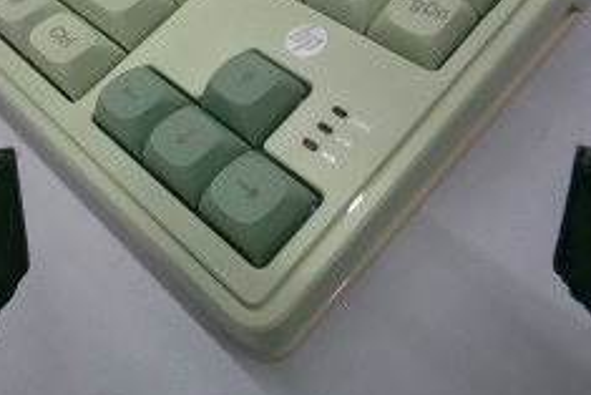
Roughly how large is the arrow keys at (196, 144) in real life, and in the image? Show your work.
Actual size ≈ 1.6 cm
Opposite edges: (163, 180), (217, 123)
Size in pixels = √((217 − 163)² + (180 − 123)²) = 79 px
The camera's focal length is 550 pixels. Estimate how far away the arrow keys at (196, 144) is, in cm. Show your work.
Distance from the camera = focal length × actual size ÷ size in pixels = 550 × 1.6 ÷ 79 = 11.1 cm
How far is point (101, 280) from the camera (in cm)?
13.3
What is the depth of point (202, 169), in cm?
11.2
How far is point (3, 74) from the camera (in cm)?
14.6
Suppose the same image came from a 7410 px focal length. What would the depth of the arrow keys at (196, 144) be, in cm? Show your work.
Distance from the camera = focal length × actual size ÷ size in pixels = 7410 × 1.6 ÷ 79 = 150.1 cm
